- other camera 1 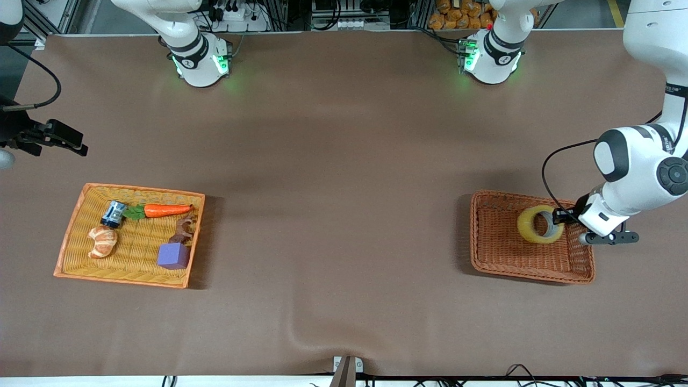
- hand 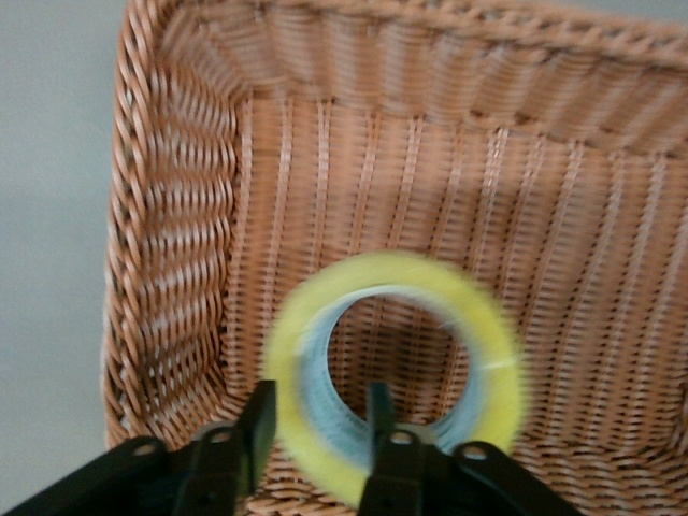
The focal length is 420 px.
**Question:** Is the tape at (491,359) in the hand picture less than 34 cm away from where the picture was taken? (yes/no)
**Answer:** Yes.

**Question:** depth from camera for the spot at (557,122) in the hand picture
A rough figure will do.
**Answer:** About 21 cm.

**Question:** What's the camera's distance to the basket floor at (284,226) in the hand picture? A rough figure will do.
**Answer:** About 23 cm.

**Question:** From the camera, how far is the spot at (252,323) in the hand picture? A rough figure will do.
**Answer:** About 24 cm.

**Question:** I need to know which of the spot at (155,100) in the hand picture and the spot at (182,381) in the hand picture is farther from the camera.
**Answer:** The spot at (182,381) in the hand picture.

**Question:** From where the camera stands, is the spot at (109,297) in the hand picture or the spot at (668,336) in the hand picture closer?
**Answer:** The spot at (109,297) in the hand picture.

